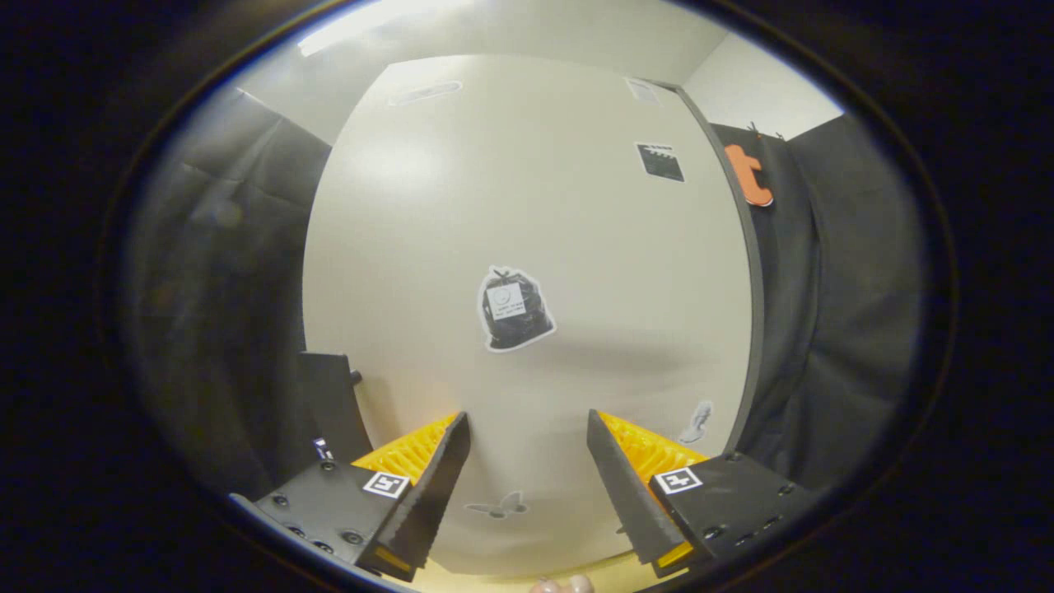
the tied black bag how wide
Report lengths in mm.
Answer:
34
Estimate the camera's range to the tied black bag. Report lengths in mm.
Answer:
146
